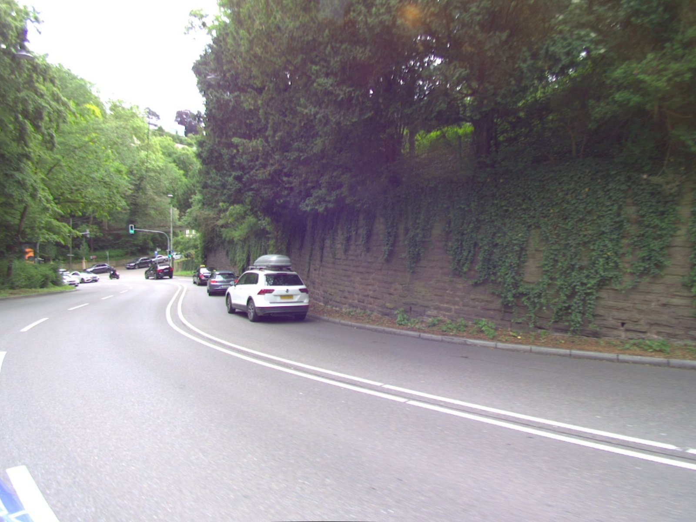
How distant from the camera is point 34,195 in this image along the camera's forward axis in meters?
19.6

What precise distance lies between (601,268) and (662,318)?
1250 mm

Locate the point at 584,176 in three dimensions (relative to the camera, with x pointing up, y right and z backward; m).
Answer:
(1.64, 4.76, -8.97)

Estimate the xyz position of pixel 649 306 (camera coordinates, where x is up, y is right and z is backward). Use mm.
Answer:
(-808, 5450, -8122)

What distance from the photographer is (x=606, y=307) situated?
8.56 m

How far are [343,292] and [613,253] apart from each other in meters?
8.04

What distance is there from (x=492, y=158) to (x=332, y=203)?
19.1ft

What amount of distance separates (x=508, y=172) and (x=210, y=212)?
41.4 metres

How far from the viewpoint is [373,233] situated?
13436 mm

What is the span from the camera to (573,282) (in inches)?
348

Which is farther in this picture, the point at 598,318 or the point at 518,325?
the point at 518,325

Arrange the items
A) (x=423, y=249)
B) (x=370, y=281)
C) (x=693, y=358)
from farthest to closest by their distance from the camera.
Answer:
1. (x=370, y=281)
2. (x=423, y=249)
3. (x=693, y=358)

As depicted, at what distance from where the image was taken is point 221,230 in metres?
45.5

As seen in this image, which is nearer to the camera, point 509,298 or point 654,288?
point 654,288

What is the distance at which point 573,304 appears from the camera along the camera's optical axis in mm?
8885

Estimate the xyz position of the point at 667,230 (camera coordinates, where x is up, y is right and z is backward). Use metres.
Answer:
(0.52, 5.66, -7.99)

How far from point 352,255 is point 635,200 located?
311 inches

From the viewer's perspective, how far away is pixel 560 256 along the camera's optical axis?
9115 mm

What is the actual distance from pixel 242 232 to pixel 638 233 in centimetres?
3187

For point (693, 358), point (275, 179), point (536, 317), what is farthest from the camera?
point (275, 179)

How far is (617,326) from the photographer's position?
8.43 metres

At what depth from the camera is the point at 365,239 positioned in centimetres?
1353

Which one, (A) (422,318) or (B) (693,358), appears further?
(A) (422,318)
